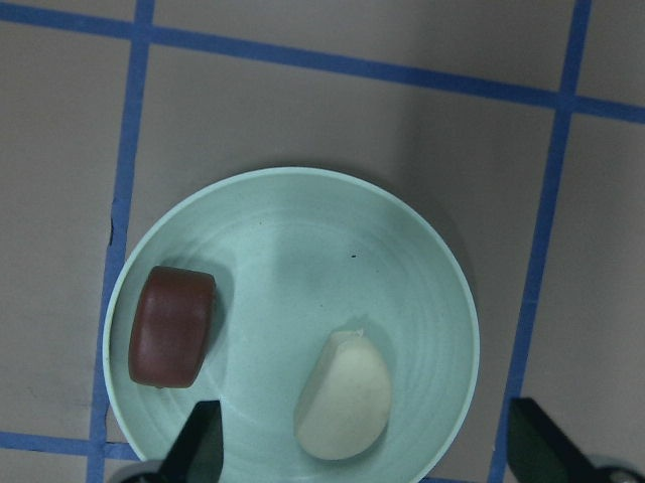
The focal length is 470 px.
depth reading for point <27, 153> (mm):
256
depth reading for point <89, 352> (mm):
268
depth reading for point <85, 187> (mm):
259
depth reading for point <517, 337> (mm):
279
